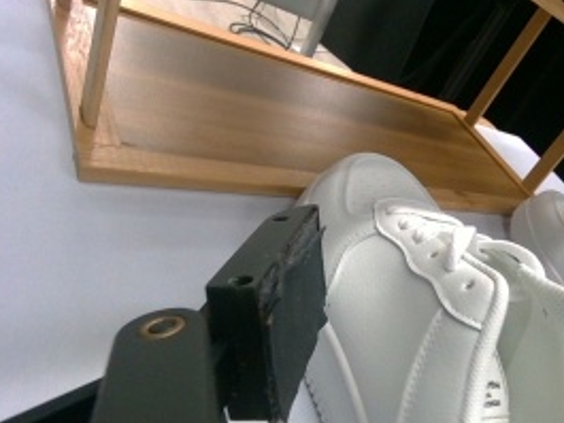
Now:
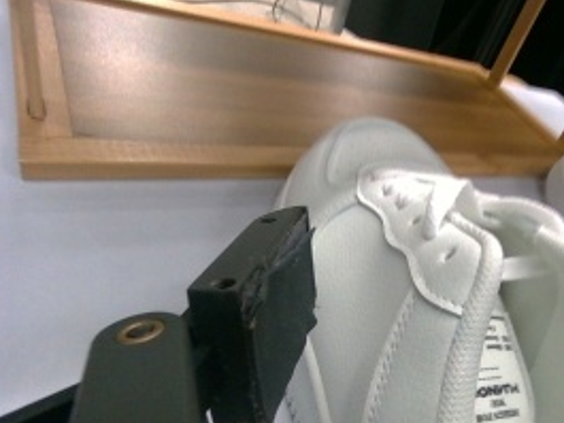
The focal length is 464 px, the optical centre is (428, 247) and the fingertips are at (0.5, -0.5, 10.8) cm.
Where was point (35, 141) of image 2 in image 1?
[90, 147]
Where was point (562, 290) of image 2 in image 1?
[535, 313]
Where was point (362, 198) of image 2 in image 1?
[382, 230]
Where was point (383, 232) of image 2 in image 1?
[405, 261]
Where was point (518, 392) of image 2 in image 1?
[499, 387]
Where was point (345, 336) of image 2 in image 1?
[377, 340]
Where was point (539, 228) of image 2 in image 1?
[521, 264]
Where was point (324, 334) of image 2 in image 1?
[354, 337]
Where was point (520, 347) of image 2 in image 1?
[499, 354]
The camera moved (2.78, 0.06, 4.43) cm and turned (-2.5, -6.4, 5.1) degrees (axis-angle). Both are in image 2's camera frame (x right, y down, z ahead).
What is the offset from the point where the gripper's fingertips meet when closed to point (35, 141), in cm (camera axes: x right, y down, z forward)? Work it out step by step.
Same point in image 1: (90, 147)
Lens distortion: small
Without the rotation = (90, 147) rotated by (2.5, 6.4, -5.1) degrees = (153, 160)
Parallax in x = 153 − 35 = 118 px
Pixels from centre = 153 − 428 = -275 px
Depth = (focal length × move right − pixels from centre × move ahead) ÷ parallax = (464 × 2.78 − (-275) × 4.43) ÷ 118 = (1289.92 − (-1218.25)) ÷ 118 = 2508.17 ÷ 118 = 21.3 cm
Right of the camera ≈ -18.3 cm
Down from the camera ≈ -4.9 cm
From the fingertips = (right, down, depth) − fingertips = (-18.3, -4.9, 21.3) − (0.5, -0.5, 10.8) = (-18.8, -4.4, 10.5) cm
Between the fingers? no
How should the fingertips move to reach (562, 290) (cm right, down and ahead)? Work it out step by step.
Same point in image 1: (535, 313)
Lens distortion: small
Without the rotation = (535, 313) rotated by (2.5, 6.4, -5.1) degrees = (595, 282)
Parallax in x = 595 − 562 = 33 px
Pixels from centre = 595 − 428 = 167 px
Depth = (focal length × move right − pixels from centre × move ahead) ÷ parallax = (464 × 2.78 − 167 × 4.43) ÷ 33 = (1289.92 − 739.81) ÷ 33 = 550.11 ÷ 33 = 16.7 cm
Right of the camera = (x − centre x) × depth ÷ focal length = (562 − 428) × 16.7 ÷ 464 = 4.8 cm
Down from the camera = (y − centre y) × depth ÷ focal length = (290 − 247) × 16.7 ÷ 464 = 1.5 cm
From the fingertips = (right, down, depth) − fingertips = (4.8, 1.5, 16.7) − (0.5, -0.5, 10.8) = (4.3, 2.0, 5.9) cm
Between the fingers? no
